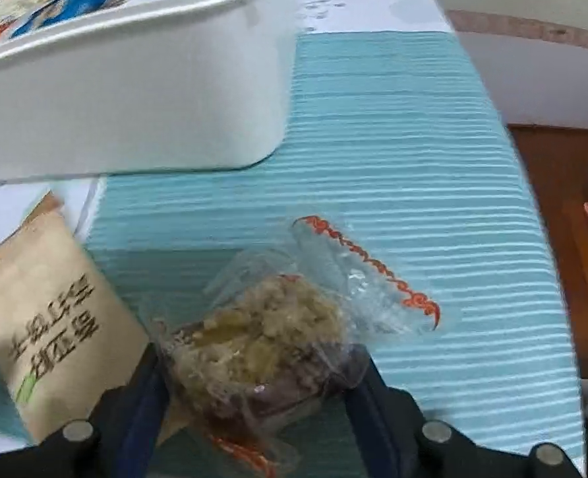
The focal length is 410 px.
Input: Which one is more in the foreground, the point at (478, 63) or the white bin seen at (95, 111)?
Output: white bin seen at (95, 111)
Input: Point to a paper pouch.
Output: (49, 315)
